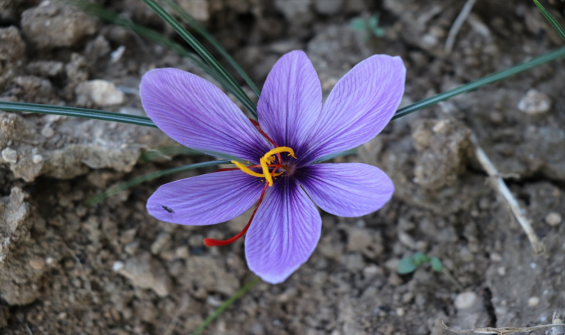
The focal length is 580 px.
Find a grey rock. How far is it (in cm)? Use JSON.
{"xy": [146, 274], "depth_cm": 17.9}
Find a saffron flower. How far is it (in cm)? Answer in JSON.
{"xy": [276, 153], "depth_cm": 15.6}
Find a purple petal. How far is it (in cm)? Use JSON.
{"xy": [199, 115], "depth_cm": 14.5}
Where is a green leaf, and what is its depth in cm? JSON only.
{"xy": [148, 178], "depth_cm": 16.7}
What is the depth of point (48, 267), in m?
0.170
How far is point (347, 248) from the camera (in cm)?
18.7
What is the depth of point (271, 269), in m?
0.132
